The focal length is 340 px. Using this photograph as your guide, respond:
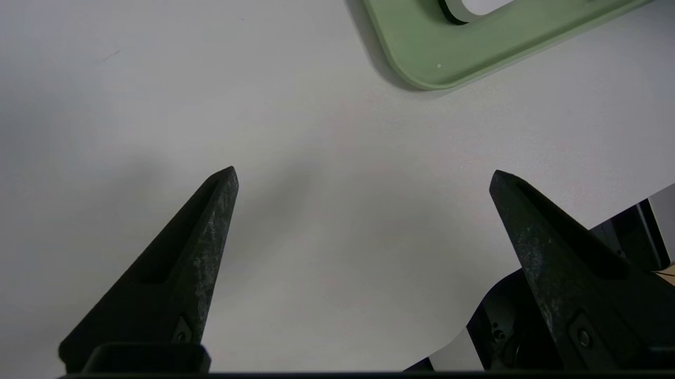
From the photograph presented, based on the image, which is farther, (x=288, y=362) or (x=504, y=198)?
(x=288, y=362)

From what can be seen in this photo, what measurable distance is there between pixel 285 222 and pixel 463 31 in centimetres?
17.3

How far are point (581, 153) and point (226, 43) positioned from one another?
0.26 m

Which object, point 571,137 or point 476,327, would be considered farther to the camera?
point 476,327

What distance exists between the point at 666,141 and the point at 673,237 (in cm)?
20.0

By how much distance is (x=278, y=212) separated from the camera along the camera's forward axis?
21.3 centimetres

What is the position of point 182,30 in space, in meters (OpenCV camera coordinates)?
(-0.090, -0.094, 0.196)

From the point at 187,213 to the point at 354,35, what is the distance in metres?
0.17

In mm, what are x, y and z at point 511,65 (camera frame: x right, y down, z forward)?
(123, -89, 237)

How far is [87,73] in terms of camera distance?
0.19 m

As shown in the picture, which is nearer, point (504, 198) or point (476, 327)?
point (504, 198)

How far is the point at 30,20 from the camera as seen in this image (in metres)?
0.18

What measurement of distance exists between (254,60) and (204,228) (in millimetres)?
145

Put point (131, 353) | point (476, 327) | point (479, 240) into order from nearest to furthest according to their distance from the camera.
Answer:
point (131, 353)
point (479, 240)
point (476, 327)

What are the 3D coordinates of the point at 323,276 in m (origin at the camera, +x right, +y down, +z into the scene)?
(-0.009, 0.055, 0.221)

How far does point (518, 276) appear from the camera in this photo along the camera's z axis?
1.207ft

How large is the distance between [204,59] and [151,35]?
0.03 metres

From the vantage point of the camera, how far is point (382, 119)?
22.2cm

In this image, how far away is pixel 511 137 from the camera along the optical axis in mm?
241

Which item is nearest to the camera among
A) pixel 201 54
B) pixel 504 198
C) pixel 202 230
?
pixel 202 230

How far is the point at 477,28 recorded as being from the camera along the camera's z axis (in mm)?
227

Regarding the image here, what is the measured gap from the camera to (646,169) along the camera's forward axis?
26.5 cm

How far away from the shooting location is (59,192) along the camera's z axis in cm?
18.9
